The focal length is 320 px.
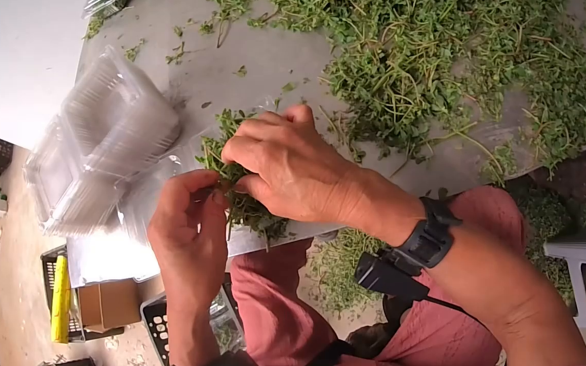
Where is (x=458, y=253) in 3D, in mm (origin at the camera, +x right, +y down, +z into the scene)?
(137, 58, 231)

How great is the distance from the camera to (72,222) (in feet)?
1.149

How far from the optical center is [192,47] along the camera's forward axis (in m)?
0.457

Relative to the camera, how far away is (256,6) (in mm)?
450

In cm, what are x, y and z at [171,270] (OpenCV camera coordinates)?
(-10.1, 7.2, 24.0)

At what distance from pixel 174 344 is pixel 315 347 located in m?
0.285

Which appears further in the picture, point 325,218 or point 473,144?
point 473,144

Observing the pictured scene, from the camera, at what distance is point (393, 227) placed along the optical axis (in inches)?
9.37

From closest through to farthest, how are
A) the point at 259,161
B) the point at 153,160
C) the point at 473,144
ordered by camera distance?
the point at 259,161
the point at 473,144
the point at 153,160

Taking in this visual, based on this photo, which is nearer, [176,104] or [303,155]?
[303,155]

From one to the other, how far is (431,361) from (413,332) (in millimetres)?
48

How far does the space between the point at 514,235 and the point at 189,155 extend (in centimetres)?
37.1

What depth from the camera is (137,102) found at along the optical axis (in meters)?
0.305

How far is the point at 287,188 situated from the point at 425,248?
0.396 feet

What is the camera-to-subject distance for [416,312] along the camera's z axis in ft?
1.151

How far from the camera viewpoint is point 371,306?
102.2 cm

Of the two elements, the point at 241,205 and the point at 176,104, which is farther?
the point at 176,104

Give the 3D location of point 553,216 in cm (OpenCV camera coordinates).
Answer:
(95.1, 11.6, 86.1)

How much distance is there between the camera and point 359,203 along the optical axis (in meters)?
0.239

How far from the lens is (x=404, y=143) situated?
33.0cm

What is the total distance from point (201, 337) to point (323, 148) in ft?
0.660

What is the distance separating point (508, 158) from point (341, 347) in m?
0.392

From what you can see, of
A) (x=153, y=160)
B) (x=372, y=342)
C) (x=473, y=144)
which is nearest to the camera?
(x=473, y=144)
